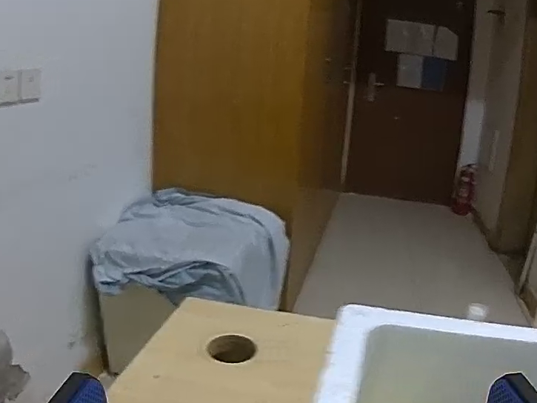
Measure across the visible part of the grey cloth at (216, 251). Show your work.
Physical span ≈ 66.5 cm
Edge pixels: (103, 235), (286, 262)
Span in pixels = √((286 - 103)² + (262 - 235)²) = 185 px
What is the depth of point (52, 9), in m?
0.990
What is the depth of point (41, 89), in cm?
103.2
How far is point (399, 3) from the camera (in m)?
3.594
